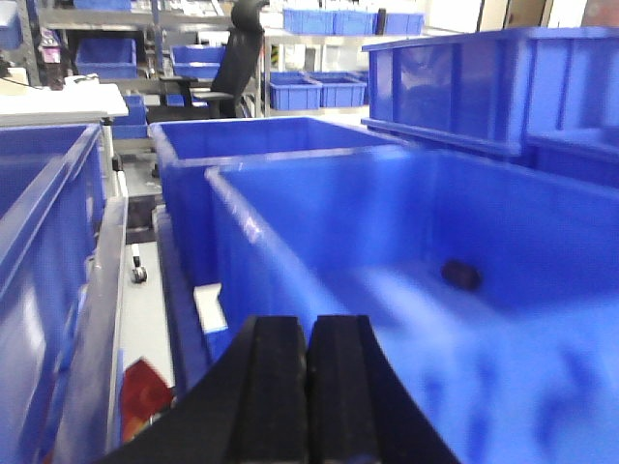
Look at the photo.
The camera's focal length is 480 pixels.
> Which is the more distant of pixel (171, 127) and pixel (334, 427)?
pixel (171, 127)
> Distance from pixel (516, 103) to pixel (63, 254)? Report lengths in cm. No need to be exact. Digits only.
61
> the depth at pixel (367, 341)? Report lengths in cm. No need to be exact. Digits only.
11
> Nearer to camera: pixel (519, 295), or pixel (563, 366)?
pixel (563, 366)
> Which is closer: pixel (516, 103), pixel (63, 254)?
pixel (63, 254)
